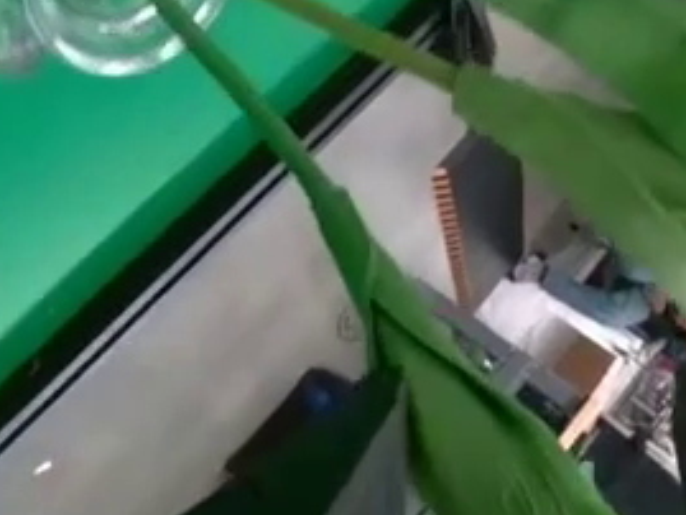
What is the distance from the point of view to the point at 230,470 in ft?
8.675

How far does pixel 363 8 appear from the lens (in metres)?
0.427

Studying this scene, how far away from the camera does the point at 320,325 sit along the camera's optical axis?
258.6 centimetres

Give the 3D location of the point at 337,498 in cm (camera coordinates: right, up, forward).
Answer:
(0.0, -2.0, 7.1)

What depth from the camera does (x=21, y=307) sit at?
36.8 centimetres

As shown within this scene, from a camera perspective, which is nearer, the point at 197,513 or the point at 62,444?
the point at 197,513

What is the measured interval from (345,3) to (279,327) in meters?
2.026

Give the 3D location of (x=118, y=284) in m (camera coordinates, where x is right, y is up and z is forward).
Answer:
(-0.101, -0.012, 0.397)

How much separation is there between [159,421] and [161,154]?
1.922 meters

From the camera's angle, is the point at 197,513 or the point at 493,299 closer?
the point at 197,513

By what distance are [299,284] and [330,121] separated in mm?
1909

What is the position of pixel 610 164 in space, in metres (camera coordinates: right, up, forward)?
(0.045, 0.016, 0.134)

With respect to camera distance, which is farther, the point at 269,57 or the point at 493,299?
the point at 493,299

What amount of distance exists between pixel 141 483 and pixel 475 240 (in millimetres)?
1507

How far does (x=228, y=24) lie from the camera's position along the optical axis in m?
0.362

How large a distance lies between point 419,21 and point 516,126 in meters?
0.324

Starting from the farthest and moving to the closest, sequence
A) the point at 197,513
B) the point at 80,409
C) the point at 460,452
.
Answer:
1. the point at 80,409
2. the point at 460,452
3. the point at 197,513

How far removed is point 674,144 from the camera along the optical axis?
0.426 ft

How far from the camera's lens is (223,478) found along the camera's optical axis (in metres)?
2.695

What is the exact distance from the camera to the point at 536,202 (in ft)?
11.281

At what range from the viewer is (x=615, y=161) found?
0.134 metres

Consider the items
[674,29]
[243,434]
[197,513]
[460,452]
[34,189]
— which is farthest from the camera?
[243,434]

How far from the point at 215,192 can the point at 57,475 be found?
176.4 centimetres
